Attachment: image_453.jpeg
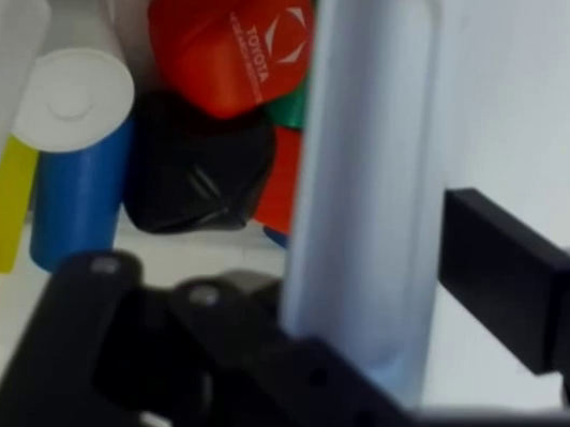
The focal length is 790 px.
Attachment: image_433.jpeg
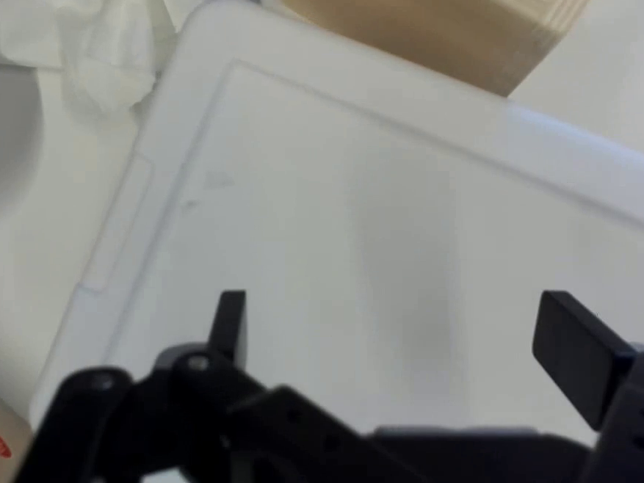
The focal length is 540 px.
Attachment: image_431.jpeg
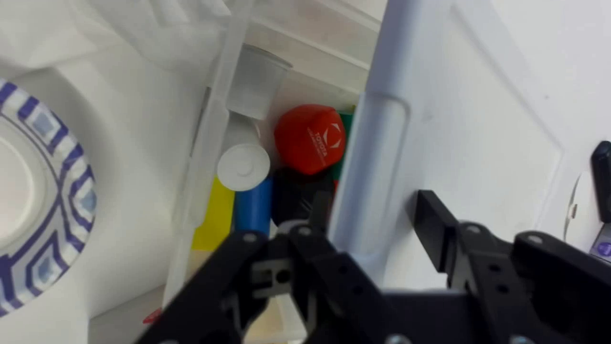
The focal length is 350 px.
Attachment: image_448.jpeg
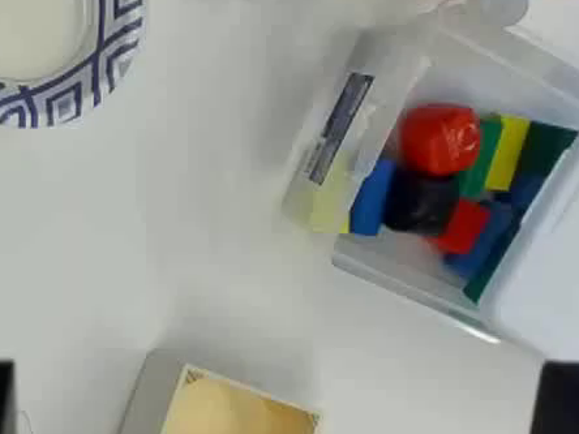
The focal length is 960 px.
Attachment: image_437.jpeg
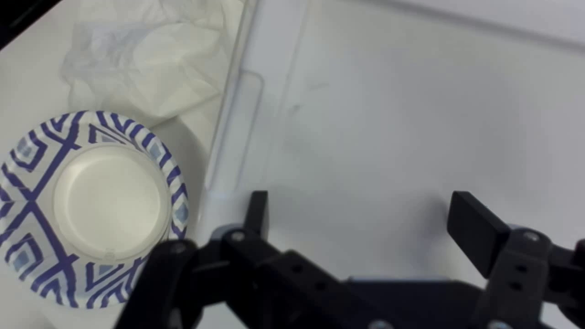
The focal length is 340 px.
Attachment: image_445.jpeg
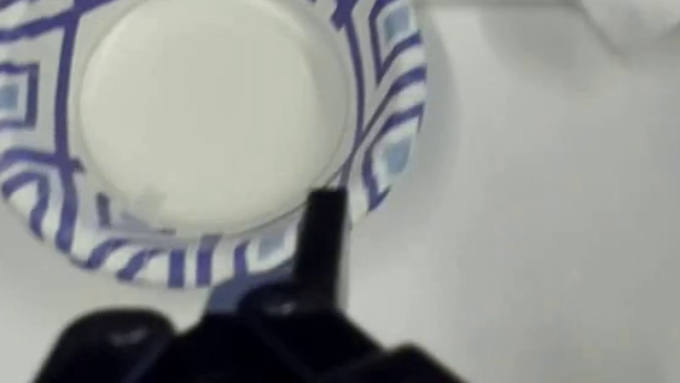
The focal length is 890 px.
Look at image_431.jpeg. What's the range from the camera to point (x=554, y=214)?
25.8 inches
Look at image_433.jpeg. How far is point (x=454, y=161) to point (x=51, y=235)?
10.9 inches
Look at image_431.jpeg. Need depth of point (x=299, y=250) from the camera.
4.4 inches
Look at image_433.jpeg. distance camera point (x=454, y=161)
7.9 inches
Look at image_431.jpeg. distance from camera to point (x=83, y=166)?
8.3 inches
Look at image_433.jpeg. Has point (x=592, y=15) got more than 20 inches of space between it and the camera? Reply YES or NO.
NO
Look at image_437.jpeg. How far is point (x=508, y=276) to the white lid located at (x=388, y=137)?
3.4 inches
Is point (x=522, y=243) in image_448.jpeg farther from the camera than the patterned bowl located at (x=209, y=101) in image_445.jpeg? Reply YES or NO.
YES
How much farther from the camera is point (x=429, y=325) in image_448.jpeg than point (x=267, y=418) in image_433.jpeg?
30.5 inches
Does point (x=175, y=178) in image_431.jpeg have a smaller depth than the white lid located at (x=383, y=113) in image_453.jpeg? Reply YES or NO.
NO
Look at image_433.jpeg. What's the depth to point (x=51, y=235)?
13.9 inches
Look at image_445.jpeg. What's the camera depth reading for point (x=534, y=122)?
13.4 inches
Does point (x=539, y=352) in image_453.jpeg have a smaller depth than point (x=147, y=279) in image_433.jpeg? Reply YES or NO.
YES
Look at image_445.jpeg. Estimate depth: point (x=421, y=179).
13.0 inches
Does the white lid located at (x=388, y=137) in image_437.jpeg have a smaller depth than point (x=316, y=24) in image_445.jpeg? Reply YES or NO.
YES
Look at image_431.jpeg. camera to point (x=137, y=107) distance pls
9.8 inches
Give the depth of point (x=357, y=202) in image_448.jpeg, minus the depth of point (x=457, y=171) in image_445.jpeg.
16.9 inches
